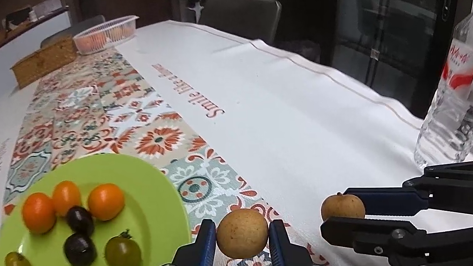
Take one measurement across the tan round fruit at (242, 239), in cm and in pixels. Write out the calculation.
Real span ≈ 2.7 cm
Opposite edges: (242, 208), (242, 258)
Apparent span = 258 - 208 = 50 px
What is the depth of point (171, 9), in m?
1.79
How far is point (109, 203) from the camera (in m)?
0.17
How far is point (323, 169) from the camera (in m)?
0.23
